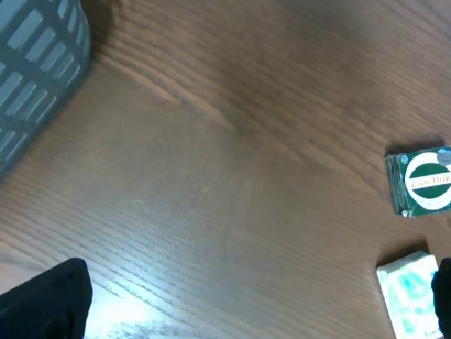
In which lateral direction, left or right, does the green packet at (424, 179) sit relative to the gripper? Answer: right
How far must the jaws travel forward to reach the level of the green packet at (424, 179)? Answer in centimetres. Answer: 22.7 cm
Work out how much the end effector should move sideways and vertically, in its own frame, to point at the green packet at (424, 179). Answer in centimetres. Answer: right 16.0 cm, then down 10.3 cm
